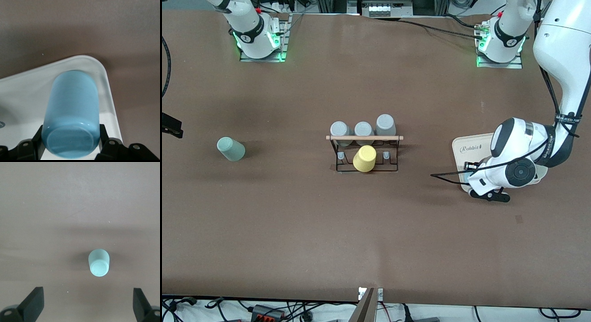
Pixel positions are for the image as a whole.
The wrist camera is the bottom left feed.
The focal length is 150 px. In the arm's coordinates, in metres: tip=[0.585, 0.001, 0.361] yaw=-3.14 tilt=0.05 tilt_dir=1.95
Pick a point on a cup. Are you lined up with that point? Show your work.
Cup: at (99, 262)
Where the gripper would land: (93, 236)
Offset right in the image ≈ 0.016 m
Offset up in the image ≈ -0.065 m
Image right, in the arm's axes = (cos(yaw), sin(yaw)) = (cos(-3.14), sin(-3.14)) = (-1.000, -0.002)
Image up, in the arm's axes = (-sin(yaw), cos(yaw)) = (0.002, -1.000)
Move = offset right × image right + offset up × image up = 0.016 × (-1.000, -0.002) + (-0.065) × (0.002, -1.000) = (-0.016, 0.065) m
Target = tip + move = (0.585, 0.001) + (-0.016, 0.065) = (0.569, 0.066) m
Length of the move = √((-0.016)² + 0.065²) = 0.067 m
Lined up (within 0.02 m)? 0.067 ≥ 0.02, so no
